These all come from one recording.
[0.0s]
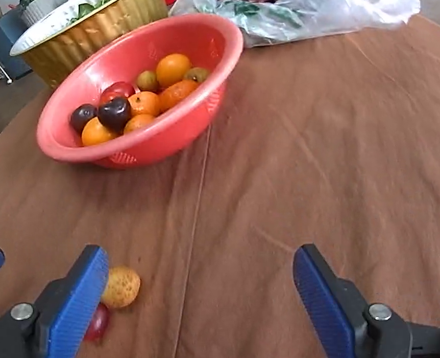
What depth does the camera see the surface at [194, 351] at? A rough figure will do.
about 15 cm
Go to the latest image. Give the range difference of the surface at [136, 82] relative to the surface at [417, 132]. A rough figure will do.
about 13 cm
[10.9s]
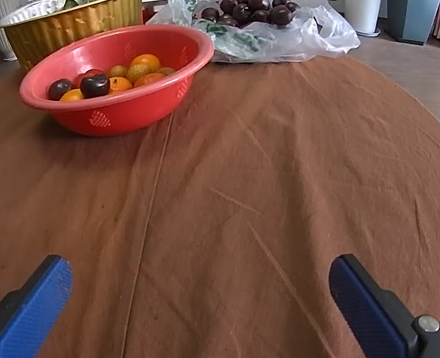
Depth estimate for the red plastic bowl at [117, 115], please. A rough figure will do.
about 24 cm
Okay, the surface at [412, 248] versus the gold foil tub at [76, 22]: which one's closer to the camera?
the surface at [412, 248]
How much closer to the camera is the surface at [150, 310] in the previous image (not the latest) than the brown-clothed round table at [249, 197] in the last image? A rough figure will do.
5 cm
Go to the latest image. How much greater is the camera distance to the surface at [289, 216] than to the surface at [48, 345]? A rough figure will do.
about 7 cm
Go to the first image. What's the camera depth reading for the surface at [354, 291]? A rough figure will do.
about 8 cm
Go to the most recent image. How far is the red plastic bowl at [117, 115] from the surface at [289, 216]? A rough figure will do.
about 15 cm
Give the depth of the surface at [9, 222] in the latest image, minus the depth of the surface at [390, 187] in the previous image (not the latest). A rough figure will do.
3 cm
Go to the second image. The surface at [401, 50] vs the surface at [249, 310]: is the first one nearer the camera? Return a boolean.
false
